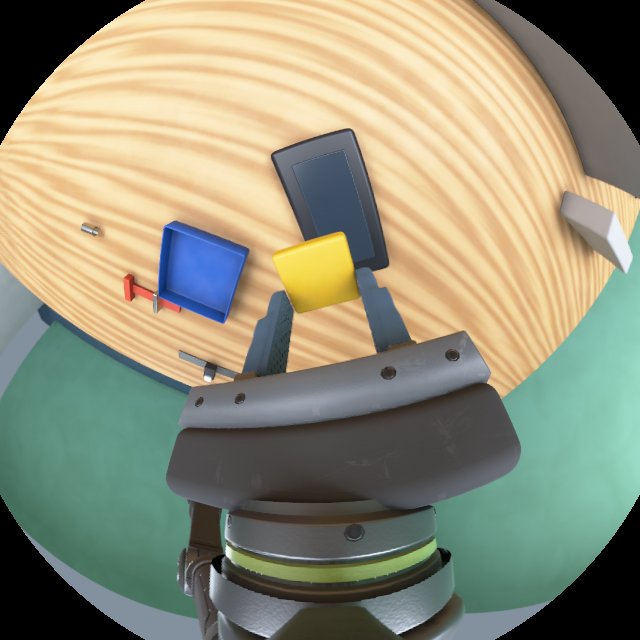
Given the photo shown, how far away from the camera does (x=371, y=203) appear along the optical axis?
0.828ft

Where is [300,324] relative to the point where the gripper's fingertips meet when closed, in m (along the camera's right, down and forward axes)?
(-0.038, 0.029, 0.246)

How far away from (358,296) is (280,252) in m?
0.062

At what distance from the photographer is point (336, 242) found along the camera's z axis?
0.130 meters

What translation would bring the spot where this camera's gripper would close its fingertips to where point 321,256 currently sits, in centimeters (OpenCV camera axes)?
(-0.1, -2.0, -1.8)

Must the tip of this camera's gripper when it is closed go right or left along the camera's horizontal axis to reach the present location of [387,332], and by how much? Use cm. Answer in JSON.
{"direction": "right", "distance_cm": 2.6}

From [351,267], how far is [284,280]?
0.046 meters

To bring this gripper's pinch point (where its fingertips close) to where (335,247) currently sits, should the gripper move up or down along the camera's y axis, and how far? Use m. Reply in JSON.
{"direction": "up", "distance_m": 0.025}

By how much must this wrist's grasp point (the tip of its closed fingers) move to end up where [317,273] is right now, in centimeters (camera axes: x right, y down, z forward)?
(-0.4, -1.0, -1.0)

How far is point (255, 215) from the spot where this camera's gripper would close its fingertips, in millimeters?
198

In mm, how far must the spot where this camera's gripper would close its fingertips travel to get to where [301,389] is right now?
97

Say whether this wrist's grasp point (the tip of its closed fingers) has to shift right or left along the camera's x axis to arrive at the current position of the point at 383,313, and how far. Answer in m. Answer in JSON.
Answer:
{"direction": "right", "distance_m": 0.028}

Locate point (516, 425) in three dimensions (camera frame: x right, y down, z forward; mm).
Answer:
(1486, 798, 1047)

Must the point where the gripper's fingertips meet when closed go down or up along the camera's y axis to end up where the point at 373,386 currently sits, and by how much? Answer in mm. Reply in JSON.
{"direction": "down", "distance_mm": 39}

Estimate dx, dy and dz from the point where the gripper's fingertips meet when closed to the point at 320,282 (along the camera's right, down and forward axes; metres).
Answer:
(-0.002, -0.005, -0.006)

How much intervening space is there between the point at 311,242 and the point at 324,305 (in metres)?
0.047

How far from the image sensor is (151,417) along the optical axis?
156.1 centimetres

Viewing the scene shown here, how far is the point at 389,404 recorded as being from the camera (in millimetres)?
53

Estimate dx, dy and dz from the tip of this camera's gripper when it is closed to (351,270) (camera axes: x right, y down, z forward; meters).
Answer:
(0.019, -0.012, -0.011)

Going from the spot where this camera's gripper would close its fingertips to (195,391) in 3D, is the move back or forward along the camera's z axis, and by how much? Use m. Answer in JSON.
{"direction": "back", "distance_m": 0.074}
